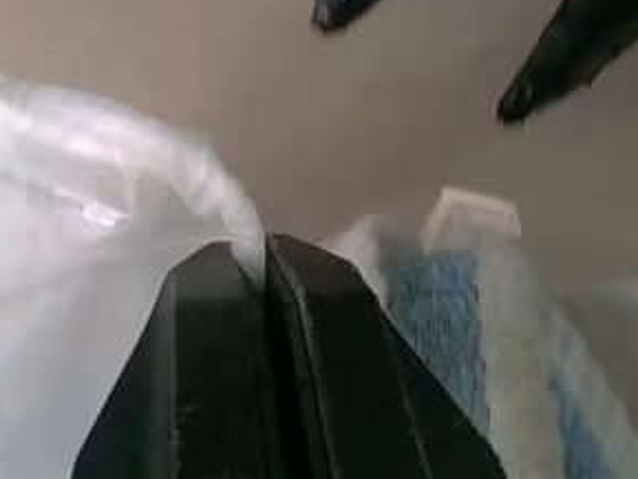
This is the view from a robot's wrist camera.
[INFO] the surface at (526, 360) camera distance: 16.8 cm.
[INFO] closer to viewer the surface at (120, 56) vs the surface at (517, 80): The surface at (517, 80).
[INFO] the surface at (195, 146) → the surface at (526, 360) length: 8.7 cm.
